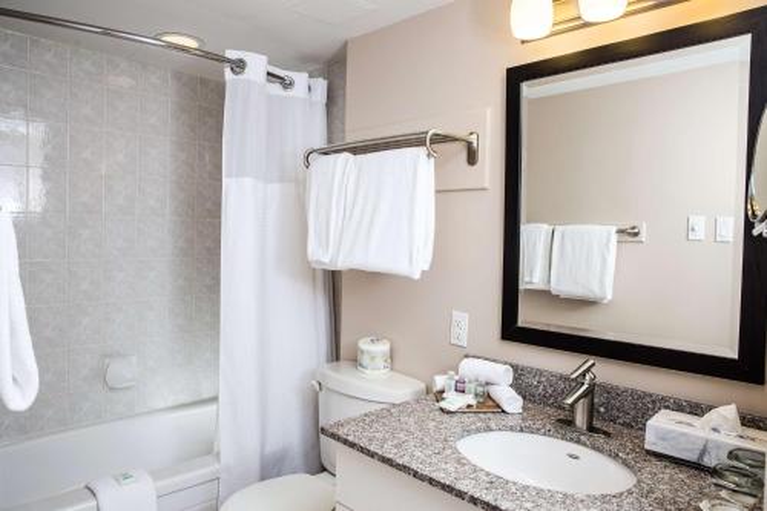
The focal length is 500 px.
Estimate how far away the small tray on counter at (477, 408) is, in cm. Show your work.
Edge pixels: (435, 401), (499, 406)
True size: about 19.0 cm
Apparent size = sqrt((499 - 435)^2 + (406 - 401)^2) = 64 px
Depth = focal length * true size / apparent size = 500 * 19.0 / 64 = 148.4 cm
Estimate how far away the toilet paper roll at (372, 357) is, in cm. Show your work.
Edge pixels: (374, 336), (374, 373)
True size: about 14.0 cm
Apparent size = 373 - 336 = 37 px
Depth = focal length * true size / apparent size = 500 * 14.0 / 37 = 189.2 cm
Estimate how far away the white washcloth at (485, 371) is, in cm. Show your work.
Edge pixels: (457, 365), (513, 376)
True size: about 17.7 cm
Apparent size = sqrt((513 - 457)^2 + (376 - 365)^2) = 57 px
Depth = focal length * true size / apparent size = 500 * 17.7 / 57 = 155.3 cm
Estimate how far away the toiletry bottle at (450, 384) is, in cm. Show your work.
Edge pixels: (450, 370), (447, 394)
True size: about 7.7 cm
Apparent size = sqrt((450 - 447)^2 + (394 - 370)^2) = 24 px
Depth = focal length * true size / apparent size = 500 * 7.7 / 24 = 160.4 cm
